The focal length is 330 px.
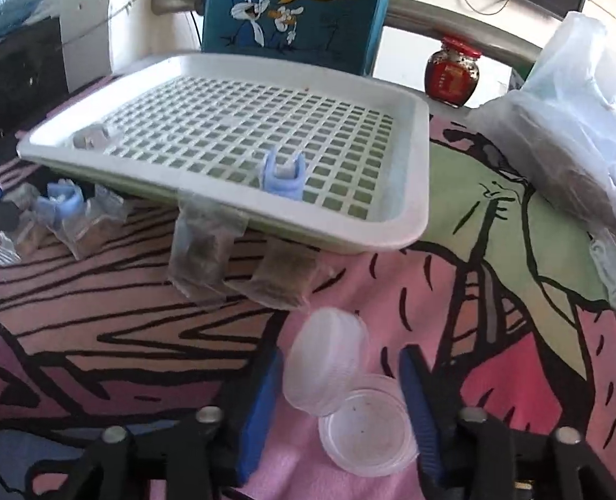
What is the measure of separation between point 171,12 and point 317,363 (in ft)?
2.167

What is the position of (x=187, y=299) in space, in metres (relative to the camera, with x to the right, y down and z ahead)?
(-0.058, 0.023, 0.149)

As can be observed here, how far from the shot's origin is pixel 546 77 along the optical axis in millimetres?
266

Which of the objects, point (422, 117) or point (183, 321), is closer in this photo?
point (183, 321)

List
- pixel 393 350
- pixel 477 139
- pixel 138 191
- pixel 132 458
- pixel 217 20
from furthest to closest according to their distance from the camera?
pixel 217 20
pixel 477 139
pixel 138 191
pixel 393 350
pixel 132 458

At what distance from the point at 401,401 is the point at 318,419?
0.036 metres

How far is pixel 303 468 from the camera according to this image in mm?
101

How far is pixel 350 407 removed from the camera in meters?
0.119

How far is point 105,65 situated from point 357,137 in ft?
1.602

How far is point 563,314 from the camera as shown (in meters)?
0.160

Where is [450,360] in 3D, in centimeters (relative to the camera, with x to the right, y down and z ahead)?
(6.6, 5.2, 13.8)

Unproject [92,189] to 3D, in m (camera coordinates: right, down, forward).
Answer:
(-0.141, -0.040, 0.179)

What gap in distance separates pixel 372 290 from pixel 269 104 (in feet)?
0.713

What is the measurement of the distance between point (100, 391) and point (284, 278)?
0.320 ft

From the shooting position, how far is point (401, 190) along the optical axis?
0.579 ft

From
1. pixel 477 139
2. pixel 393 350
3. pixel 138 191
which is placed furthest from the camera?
pixel 477 139

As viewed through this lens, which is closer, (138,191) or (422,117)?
(138,191)

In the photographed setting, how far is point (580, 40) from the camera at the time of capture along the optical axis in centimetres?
18.6

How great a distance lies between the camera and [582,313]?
16.2cm

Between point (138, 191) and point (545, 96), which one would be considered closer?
point (138, 191)

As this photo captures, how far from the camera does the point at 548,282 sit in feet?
0.584

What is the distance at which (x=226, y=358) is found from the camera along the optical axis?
131mm

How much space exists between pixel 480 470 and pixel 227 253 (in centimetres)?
13.1
